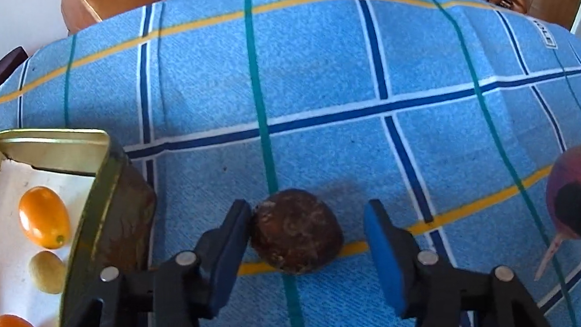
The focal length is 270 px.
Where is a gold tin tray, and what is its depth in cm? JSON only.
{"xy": [119, 208], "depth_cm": 9.9}
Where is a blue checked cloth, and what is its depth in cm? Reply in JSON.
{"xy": [440, 106], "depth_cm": 16.8}
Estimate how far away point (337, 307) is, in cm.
10.3
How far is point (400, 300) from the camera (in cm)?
6.4
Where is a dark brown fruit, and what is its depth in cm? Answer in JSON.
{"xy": [296, 234], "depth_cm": 10.4}
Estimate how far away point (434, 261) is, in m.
0.07
